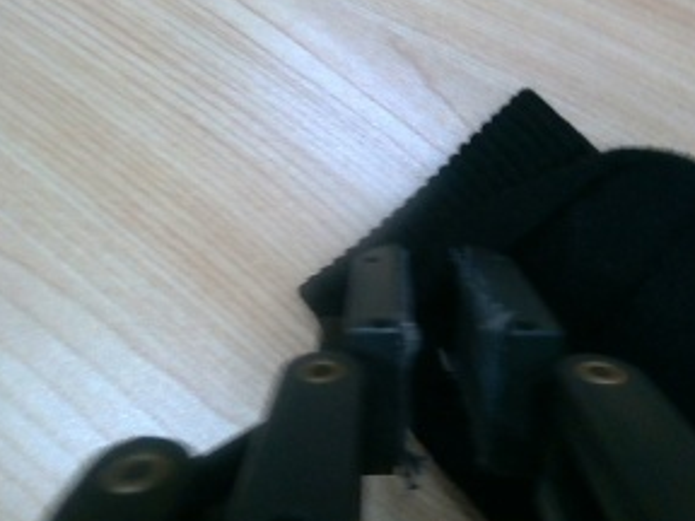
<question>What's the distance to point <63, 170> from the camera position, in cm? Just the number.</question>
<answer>13.8</answer>
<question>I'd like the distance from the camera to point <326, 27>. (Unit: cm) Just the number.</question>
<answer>13.9</answer>
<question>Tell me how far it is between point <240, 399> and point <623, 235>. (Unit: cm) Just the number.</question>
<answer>8.6</answer>
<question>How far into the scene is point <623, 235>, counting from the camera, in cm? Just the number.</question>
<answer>9.4</answer>
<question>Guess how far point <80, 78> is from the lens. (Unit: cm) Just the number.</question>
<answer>14.5</answer>
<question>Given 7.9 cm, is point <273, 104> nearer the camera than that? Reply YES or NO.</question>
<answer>NO</answer>
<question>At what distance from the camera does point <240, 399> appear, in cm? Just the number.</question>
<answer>11.8</answer>
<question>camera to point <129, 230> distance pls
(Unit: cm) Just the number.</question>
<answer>13.2</answer>
